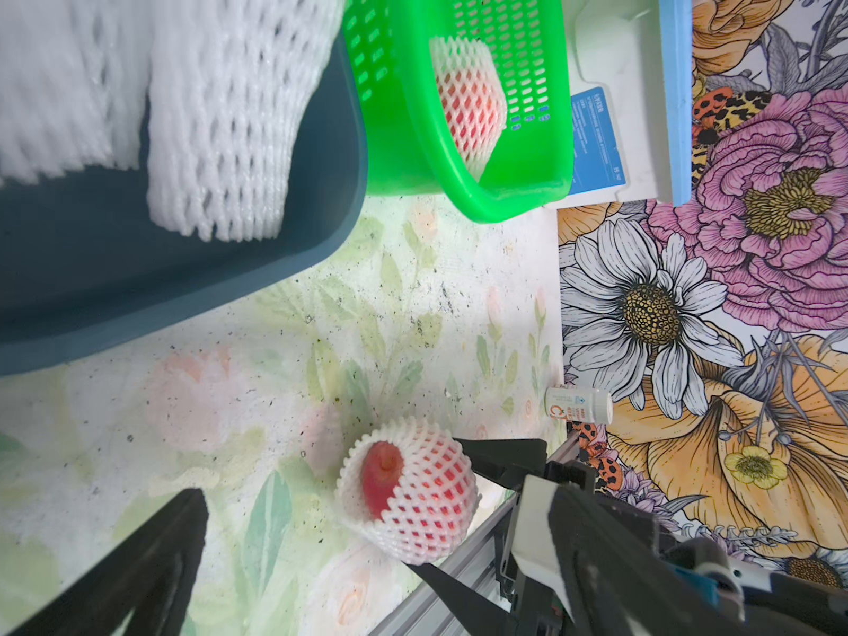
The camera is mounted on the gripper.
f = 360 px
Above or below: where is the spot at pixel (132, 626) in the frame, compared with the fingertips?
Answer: Below.
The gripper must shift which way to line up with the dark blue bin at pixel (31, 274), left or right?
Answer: Left.
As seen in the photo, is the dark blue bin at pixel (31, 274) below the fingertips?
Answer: No.
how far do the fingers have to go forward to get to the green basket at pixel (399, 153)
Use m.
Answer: 0.127 m.
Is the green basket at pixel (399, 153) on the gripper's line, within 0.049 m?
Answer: No.
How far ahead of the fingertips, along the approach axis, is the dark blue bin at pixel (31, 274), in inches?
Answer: 1.8 in.
